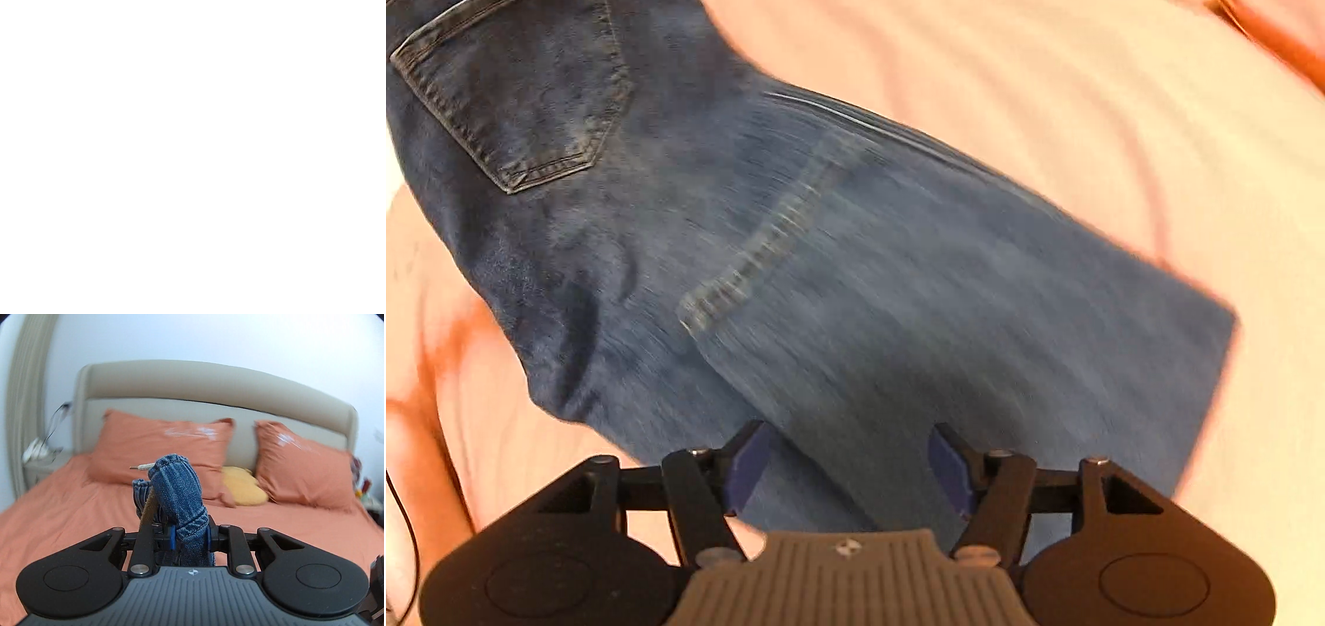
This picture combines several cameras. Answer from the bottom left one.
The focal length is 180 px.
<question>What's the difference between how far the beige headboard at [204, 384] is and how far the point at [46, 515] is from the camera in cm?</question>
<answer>around 43.6 cm</answer>
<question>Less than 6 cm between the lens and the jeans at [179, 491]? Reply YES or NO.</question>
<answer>NO</answer>
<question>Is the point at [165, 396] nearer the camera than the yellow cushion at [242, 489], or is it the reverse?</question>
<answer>the yellow cushion at [242, 489]</answer>
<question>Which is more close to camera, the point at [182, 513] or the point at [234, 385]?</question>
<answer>the point at [182, 513]</answer>
